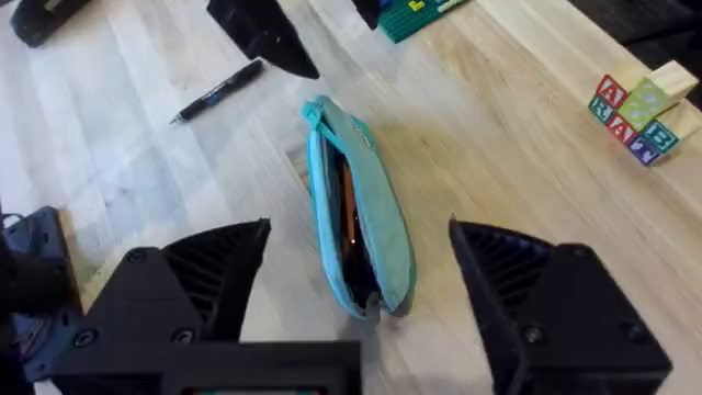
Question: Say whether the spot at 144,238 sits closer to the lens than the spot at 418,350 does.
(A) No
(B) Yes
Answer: A

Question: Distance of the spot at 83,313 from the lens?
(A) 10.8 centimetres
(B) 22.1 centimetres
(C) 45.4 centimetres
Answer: C

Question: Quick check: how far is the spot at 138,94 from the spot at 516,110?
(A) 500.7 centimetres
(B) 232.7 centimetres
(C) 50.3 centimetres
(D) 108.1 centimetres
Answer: C

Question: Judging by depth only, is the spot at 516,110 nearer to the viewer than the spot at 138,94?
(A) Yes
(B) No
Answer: A

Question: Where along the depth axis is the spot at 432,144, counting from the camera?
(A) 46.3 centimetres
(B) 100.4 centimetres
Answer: A

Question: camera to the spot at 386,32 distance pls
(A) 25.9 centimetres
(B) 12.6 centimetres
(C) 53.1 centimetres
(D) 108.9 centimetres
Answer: C

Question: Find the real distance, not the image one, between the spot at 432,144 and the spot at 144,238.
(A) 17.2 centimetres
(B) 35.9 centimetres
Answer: B

